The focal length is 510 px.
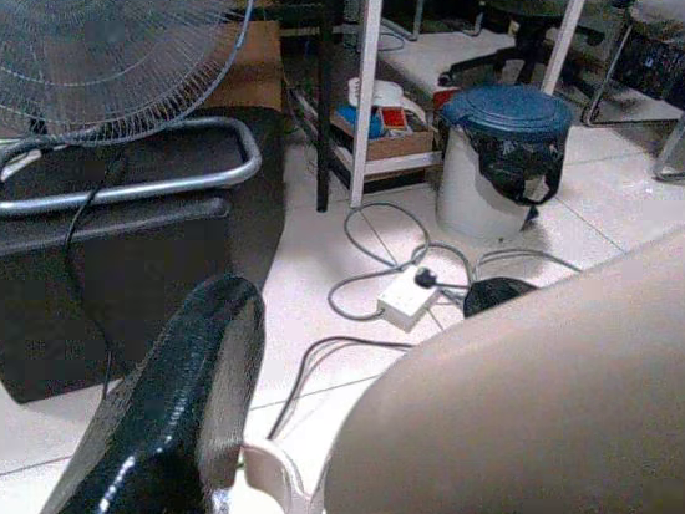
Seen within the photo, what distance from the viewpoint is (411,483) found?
5.7cm

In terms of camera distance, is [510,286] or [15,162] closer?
[510,286]

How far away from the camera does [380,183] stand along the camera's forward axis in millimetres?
1316

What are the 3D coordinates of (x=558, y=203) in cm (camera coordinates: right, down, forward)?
(56.2, -14.0, 132.3)

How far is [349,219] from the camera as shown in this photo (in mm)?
1203

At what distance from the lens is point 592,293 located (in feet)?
0.165

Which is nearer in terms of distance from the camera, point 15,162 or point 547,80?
point 15,162

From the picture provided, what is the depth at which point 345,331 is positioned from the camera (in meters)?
0.939

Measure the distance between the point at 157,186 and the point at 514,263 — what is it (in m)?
0.778

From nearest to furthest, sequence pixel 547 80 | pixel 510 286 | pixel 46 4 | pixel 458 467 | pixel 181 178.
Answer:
pixel 458 467
pixel 510 286
pixel 46 4
pixel 181 178
pixel 547 80

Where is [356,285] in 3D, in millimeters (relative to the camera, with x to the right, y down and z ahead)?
(29, 58, 1031)

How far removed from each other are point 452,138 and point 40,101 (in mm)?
784

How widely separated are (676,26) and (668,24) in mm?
27

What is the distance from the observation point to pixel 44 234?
64.1cm

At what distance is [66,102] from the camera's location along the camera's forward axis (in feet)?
2.078

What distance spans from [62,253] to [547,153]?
2.863ft

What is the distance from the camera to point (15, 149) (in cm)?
78.6
